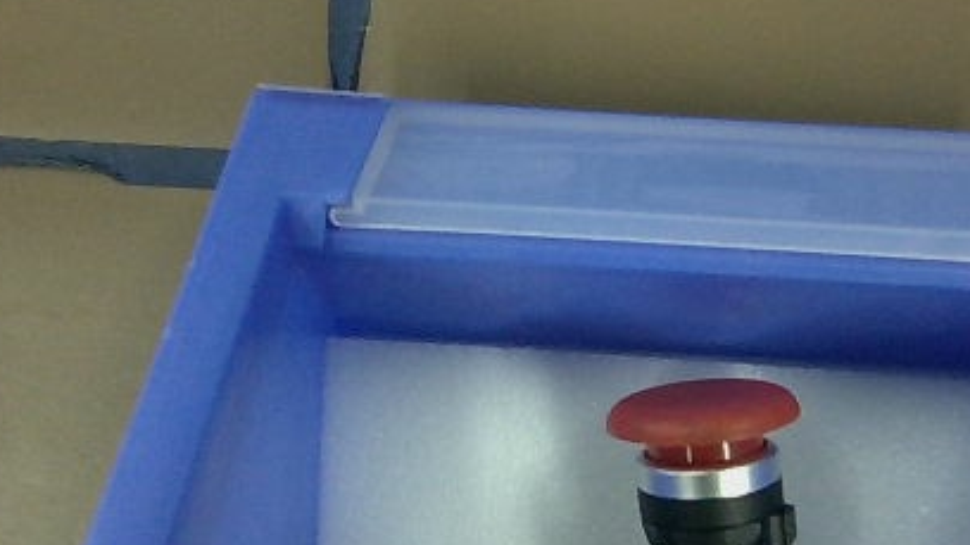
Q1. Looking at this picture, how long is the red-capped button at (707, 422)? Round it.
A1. About 4 centimetres, I think.

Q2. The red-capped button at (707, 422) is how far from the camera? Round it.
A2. Somewhere near 21 centimetres.

